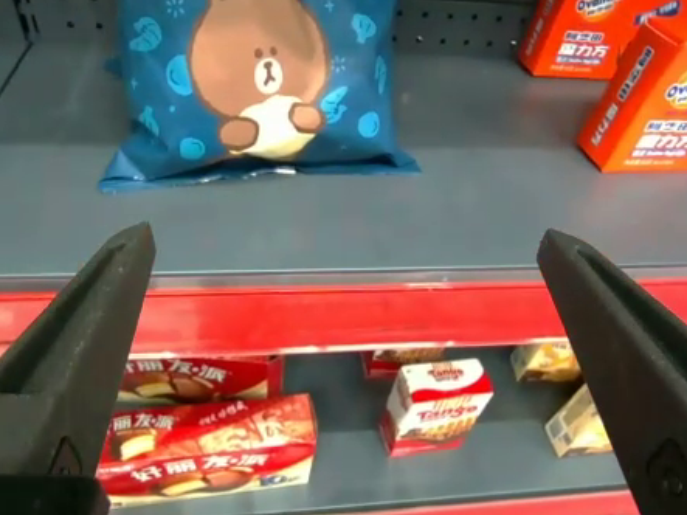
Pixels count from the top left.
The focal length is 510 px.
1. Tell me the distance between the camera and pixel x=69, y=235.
275 mm.
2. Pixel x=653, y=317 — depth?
94 mm.
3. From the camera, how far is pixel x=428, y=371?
559 mm.
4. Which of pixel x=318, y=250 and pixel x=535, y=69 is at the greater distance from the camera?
Pixel x=535, y=69.
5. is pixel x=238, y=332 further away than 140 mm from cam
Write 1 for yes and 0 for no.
1
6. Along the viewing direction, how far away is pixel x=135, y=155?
305 mm.
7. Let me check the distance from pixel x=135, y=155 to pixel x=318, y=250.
131 mm.
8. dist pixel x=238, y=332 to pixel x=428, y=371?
334 mm.
